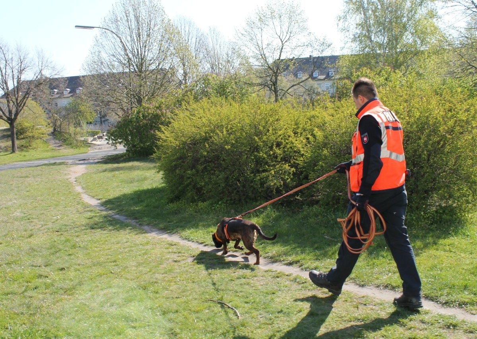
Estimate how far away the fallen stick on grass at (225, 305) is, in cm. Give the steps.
Edges: (207, 298), (240, 317)
Physical span ≈ 42.7 cm
Span in the image = sqrt((240 - 207)^2 + (317 - 298)^2) = 38 px
Focal length ≈ 370 px
Depth = focal length * physical span / span in the image = 370 * 42.7 / 38 = 415.8 cm
